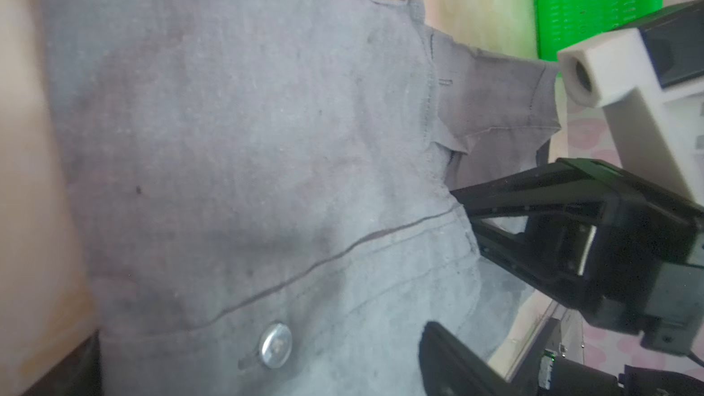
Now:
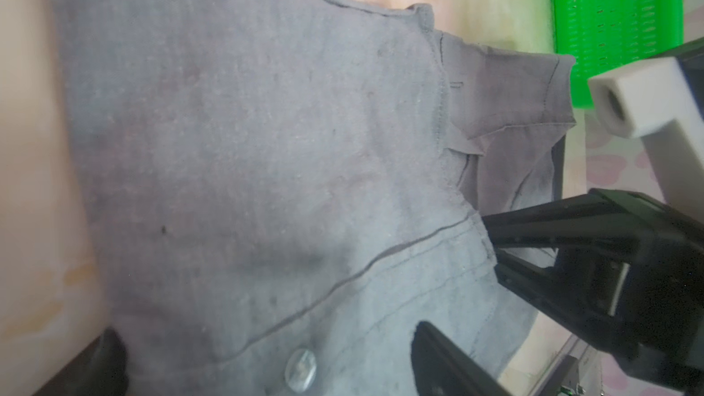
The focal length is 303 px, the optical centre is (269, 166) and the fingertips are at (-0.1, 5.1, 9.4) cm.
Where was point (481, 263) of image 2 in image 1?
[465, 255]
